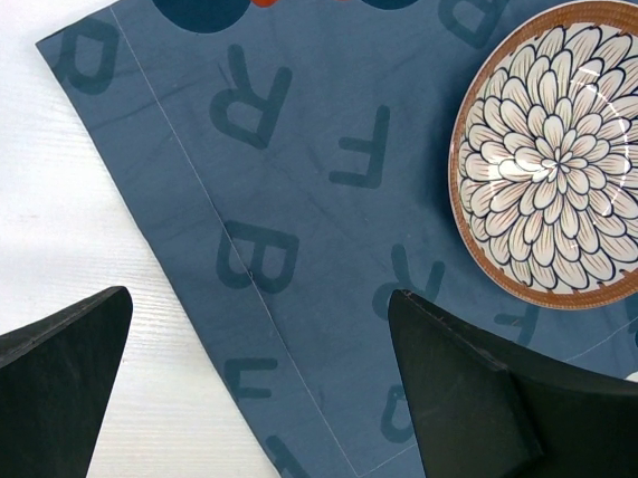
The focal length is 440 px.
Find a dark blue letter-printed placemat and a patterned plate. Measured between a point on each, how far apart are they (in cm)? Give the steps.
Dark blue letter-printed placemat: pixel (272, 140), depth: about 29.1 cm
Patterned plate: pixel (544, 150), depth: about 31.2 cm
Gap across the image: about 19.7 cm
Depth gap = 31.2 - 29.1 = 2.1 cm
Distance = sqrt(gap across the image^2 + depth gap^2) = sqrt(19.7^2 + 2.1^2) = 19.8 cm
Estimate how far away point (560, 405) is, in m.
0.060
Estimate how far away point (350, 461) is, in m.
0.334
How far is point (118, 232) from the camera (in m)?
0.288
